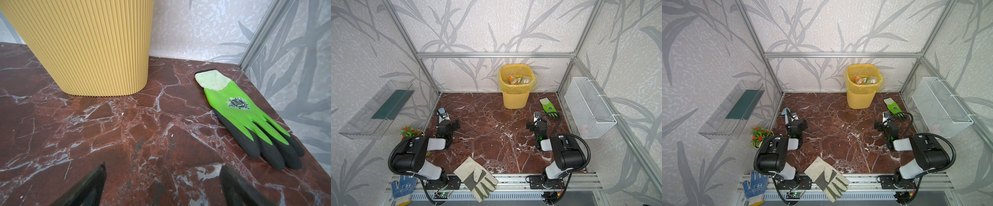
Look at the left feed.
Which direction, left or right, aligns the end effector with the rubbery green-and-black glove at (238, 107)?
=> right
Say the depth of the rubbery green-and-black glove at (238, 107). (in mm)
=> 240 millimeters
